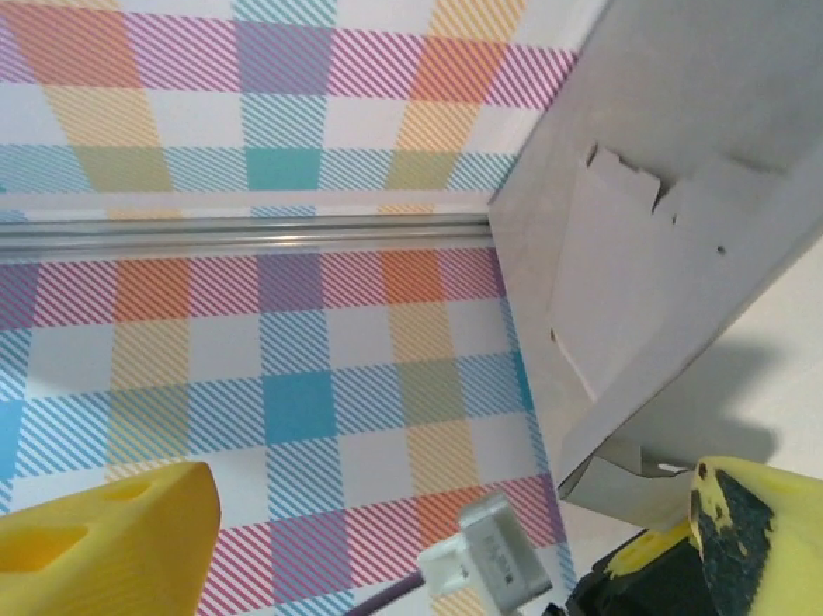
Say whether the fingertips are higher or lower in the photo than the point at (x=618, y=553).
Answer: higher
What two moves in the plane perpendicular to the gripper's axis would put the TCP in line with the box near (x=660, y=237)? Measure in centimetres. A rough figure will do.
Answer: right by 17, down by 9
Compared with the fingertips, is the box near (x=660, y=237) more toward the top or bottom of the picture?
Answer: top
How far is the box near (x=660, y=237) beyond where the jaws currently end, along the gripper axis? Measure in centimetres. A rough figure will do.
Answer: 34
